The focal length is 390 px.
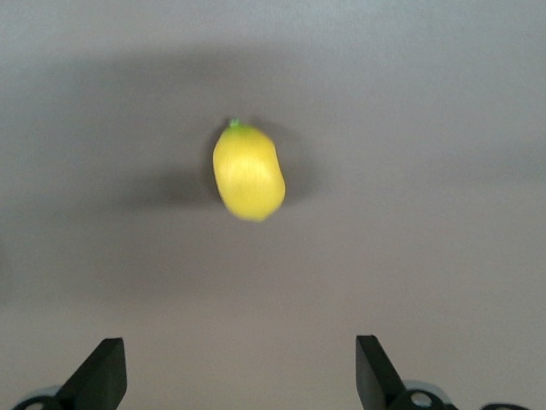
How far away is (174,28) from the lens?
33.6 centimetres

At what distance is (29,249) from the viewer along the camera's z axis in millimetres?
428

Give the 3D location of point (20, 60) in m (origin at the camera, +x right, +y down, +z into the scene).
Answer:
(-0.229, -0.132, 0.348)

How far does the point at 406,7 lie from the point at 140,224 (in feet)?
1.067

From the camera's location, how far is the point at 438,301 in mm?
443

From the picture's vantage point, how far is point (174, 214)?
1.338ft

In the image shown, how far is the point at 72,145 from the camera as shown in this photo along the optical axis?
0.380 metres

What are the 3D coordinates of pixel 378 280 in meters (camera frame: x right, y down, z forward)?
(0.115, 0.083, 0.433)

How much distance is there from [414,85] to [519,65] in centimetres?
9.0

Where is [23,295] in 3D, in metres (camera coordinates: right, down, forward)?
(-0.292, 0.106, 0.453)

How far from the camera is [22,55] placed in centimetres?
34.7

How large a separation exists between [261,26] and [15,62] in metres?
0.226

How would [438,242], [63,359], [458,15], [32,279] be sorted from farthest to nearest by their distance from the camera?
[63,359] > [32,279] > [438,242] > [458,15]

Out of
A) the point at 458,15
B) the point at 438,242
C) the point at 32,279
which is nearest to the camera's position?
the point at 458,15

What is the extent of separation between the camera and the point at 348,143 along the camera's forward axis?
37.5 cm

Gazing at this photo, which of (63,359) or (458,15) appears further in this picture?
(63,359)

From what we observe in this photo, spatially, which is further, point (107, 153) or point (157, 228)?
point (157, 228)

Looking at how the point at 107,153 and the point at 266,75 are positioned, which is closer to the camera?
the point at 266,75

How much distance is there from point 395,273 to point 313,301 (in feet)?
0.315

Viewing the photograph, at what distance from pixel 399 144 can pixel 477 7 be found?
0.421 ft

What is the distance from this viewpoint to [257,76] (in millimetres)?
352

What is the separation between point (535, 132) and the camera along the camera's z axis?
0.365m

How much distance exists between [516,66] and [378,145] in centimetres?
13.4
